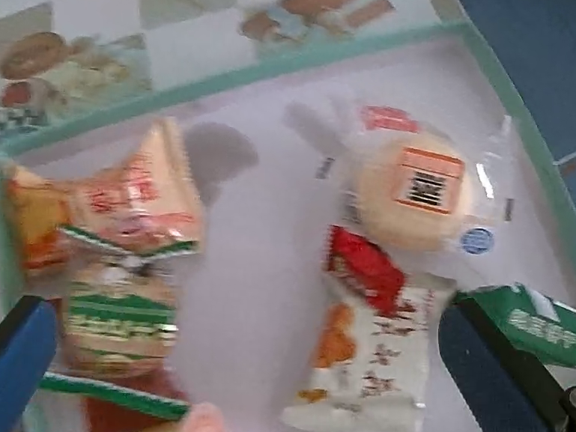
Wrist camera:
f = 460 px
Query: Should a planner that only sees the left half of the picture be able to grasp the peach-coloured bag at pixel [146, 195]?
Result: yes
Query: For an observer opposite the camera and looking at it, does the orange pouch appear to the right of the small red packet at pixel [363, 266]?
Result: yes
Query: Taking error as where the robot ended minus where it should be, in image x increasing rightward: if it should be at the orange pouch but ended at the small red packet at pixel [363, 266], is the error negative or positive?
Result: positive
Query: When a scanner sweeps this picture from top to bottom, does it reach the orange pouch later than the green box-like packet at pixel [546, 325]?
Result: no
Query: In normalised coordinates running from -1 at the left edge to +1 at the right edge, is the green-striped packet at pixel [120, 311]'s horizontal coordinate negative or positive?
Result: negative
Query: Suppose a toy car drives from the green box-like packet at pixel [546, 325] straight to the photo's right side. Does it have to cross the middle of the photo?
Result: no
